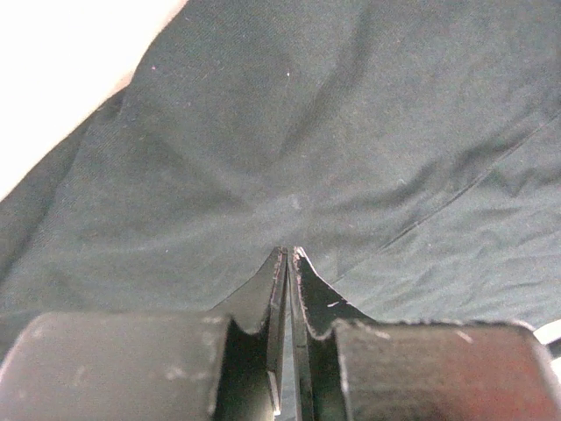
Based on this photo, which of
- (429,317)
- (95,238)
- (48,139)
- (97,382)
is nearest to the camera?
(97,382)

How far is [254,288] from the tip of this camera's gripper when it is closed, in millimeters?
53

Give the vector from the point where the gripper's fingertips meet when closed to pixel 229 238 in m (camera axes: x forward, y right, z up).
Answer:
(0.033, -0.031, 0.005)

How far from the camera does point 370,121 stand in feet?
0.497

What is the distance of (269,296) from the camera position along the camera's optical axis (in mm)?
91

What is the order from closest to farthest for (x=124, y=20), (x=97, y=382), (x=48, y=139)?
1. (x=97, y=382)
2. (x=124, y=20)
3. (x=48, y=139)

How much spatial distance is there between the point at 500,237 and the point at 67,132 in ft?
0.788

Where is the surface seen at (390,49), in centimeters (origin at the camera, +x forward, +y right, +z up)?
(13.4, 4.2, 6.4)

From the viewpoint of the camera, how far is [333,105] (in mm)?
145

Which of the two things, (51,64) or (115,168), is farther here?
(115,168)

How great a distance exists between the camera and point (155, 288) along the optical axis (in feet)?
0.648

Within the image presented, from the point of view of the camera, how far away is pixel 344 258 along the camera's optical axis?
201mm

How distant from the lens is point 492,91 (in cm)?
15.2

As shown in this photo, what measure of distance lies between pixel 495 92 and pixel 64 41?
175 mm

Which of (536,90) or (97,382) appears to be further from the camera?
(536,90)

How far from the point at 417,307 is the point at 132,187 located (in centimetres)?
20.3

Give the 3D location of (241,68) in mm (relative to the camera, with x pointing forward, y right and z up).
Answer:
(131, -17, 55)

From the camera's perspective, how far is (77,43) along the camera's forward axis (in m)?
0.120

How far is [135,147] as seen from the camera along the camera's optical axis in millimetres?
146

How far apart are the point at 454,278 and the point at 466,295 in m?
0.026

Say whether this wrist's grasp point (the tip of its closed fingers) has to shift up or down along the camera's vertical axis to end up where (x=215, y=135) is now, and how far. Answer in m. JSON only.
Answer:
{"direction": "up", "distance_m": 0.051}

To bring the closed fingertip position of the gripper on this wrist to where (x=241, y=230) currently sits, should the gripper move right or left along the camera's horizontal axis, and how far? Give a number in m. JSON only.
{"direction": "left", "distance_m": 0.024}

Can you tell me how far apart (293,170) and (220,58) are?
0.191 ft

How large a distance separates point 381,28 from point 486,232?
0.143 metres

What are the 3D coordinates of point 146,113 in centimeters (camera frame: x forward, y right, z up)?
(13.7, -5.6, 3.9)

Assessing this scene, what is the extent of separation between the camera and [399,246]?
20.4cm

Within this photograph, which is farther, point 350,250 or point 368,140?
point 350,250
